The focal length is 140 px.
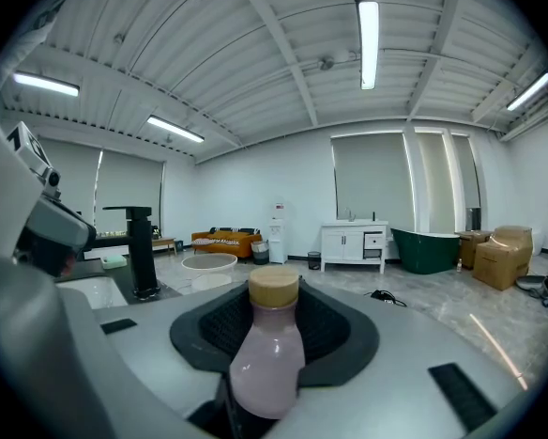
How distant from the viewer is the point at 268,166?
3158mm

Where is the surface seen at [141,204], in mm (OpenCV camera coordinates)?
(-3541, -360, 2928)

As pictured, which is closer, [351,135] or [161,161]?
[351,135]

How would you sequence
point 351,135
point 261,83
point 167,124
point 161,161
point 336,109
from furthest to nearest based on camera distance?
point 161,161 > point 351,135 > point 336,109 > point 167,124 > point 261,83

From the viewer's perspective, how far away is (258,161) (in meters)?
3.263

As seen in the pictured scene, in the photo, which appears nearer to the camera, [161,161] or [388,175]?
[388,175]

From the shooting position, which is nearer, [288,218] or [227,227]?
[288,218]

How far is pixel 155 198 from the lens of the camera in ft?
10.717

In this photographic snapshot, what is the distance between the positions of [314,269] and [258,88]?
3158mm

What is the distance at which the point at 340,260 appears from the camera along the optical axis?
2128mm

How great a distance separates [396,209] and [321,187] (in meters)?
1.527

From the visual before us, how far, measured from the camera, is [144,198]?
9.800 ft

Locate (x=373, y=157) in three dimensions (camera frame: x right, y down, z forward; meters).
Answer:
(1.966, -1.195, 2.287)

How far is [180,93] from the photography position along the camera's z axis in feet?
5.059

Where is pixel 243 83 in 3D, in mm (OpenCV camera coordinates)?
(-458, -2035, 1572)

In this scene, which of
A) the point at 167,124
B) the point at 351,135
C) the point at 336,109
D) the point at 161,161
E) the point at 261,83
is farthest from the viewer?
the point at 161,161

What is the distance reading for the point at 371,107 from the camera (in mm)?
1915

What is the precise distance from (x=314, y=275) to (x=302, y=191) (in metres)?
1.657

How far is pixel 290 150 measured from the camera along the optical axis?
115.77 inches

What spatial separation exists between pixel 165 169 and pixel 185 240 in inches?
85.07

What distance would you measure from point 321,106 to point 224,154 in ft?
9.188

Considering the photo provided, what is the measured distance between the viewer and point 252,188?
3.340 metres

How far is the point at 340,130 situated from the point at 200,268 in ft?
11.529
